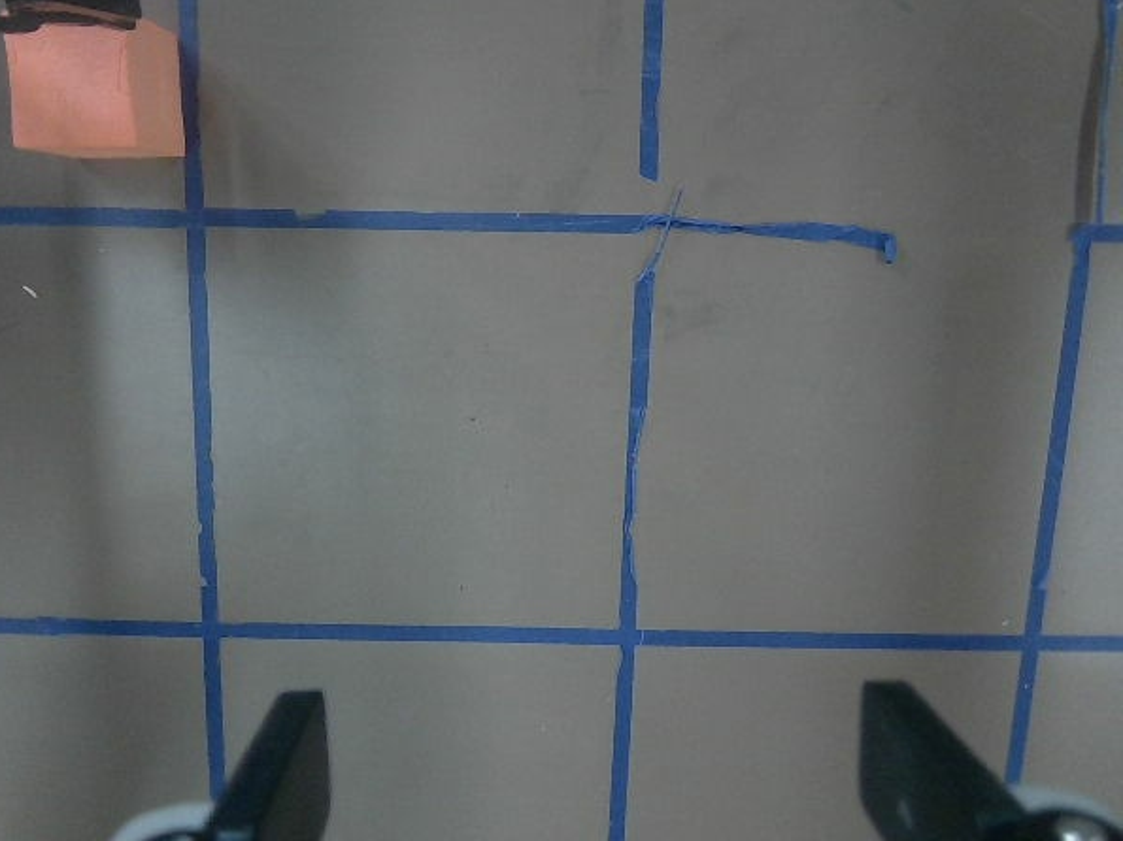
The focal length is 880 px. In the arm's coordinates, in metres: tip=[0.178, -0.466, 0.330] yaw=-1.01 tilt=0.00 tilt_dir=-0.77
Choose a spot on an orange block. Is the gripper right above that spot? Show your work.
Orange block: pixel (93, 87)
Spot straight below the gripper: (548, 433)
Gap right in the picture ≈ -0.207 m
Gap up in the picture ≈ 0.176 m
Picture right, in the arm's axes = (cos(yaw), sin(yaw)) = (cos(-1.01), sin(-1.01)) = (0.532, -0.847)
Picture up, in the arm's axes = (-sin(yaw), cos(yaw)) = (0.847, 0.532)
Move = gap right × picture right + gap up × picture up = -0.207 × (0.532, -0.847) + 0.176 × (0.847, 0.532) = (0.039, 0.269) m
Goal = tip + move = (0.178, -0.466) + (0.039, 0.269) = (0.217, -0.197) m
Length of the move = √(0.039² + 0.269²) = 0.272 m
Lined up (within 0.02 m)? 0.272 ≥ 0.02, so no
